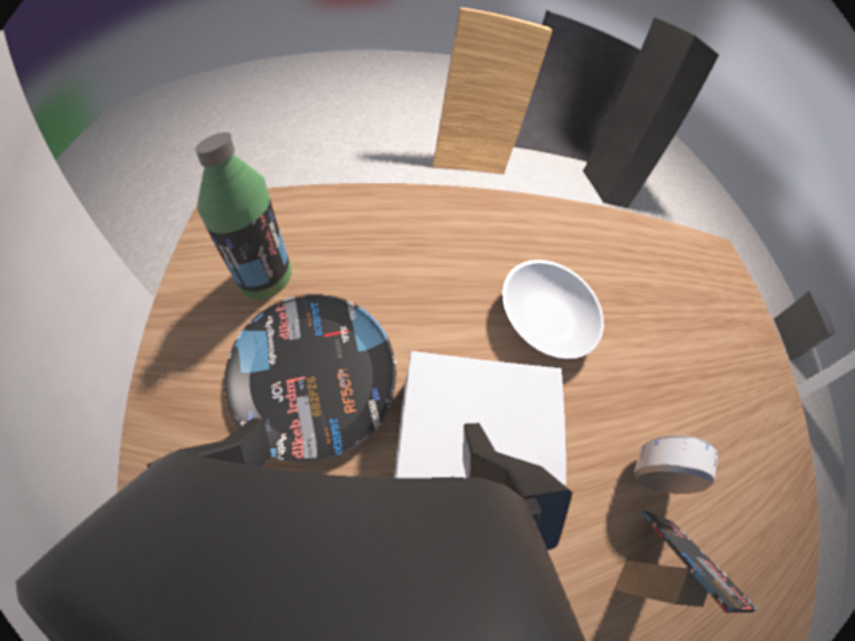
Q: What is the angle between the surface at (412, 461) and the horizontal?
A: 0°
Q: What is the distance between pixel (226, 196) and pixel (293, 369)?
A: 159 millimeters
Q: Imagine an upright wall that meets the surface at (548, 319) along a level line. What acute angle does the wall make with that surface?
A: 90°
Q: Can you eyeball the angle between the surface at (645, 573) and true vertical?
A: 0°
